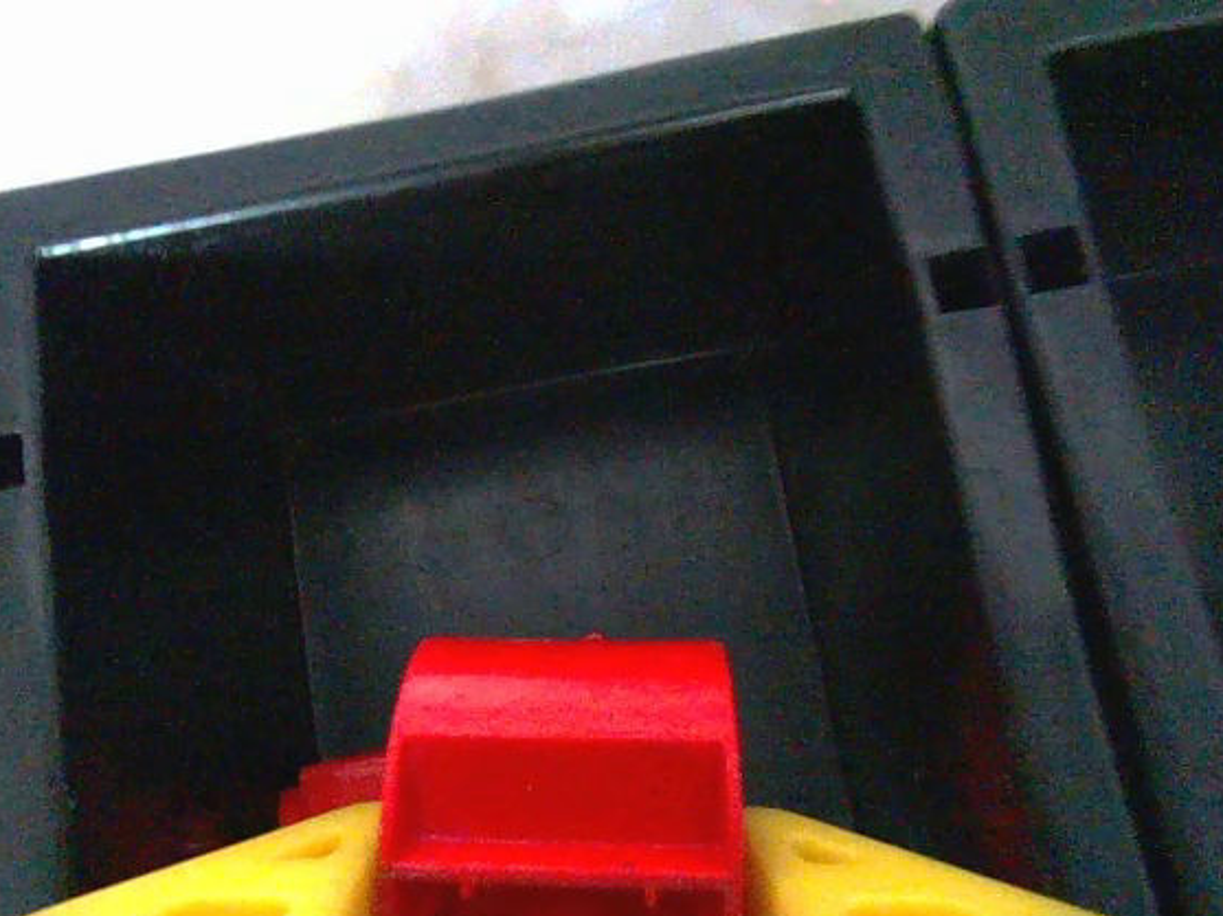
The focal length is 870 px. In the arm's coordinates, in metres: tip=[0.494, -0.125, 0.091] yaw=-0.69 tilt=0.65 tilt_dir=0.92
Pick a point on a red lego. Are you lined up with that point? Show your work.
Red lego: at (554, 824)
Going straight down, the gripper lands at: (568, 849)
Offset right in the image: about 0.000 m
Offset up in the image: about 0.005 m
Image right, in the arm's axes = (cos(yaw), sin(yaw)) = (cos(-0.69), sin(-0.69)) = (0.771, -0.637)
Image up, in the arm's axes = (-sin(yaw), cos(yaw)) = (0.637, 0.771)
Move = offset right * image right + offset up * image up = 0.000 * (0.771, -0.637) + 0.005 * (0.637, 0.771) = (0.003, 0.004) m
Target = tip + move = (0.494, -0.125) + (0.003, 0.004) = (0.497, -0.121) m
Length of the move = sqrt(0.003^2 + 0.004^2) = 0.005 m
Lined up (within 0.02 m)? 0.005 < 0.02, so yes
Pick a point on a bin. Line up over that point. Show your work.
Bin: at (137, 330)
Going straight down, the gripper lands at: (568, 849)
Offset right in the image: about -0.060 m
Offset up in the image: about 0.067 m
Image right, in the arm's axes = (cos(yaw), sin(yaw)) = (cos(-0.69), sin(-0.69)) = (0.771, -0.637)
Image up, in the arm's axes = (-sin(yaw), cos(yaw)) = (0.637, 0.771)
Move = offset right * image right + offset up * image up = -0.060 * (0.771, -0.637) + 0.067 * (0.637, 0.771) = (-0.004, 0.090) m
Target = tip + move = (0.494, -0.125) + (-0.004, 0.090) = (0.490, -0.035) m
Length of the move = sqrt((-0.004)^2 + 0.090^2) = 0.090 m
Lined up before moving (within 0.02 m)? 0.090 >= 0.02, so no
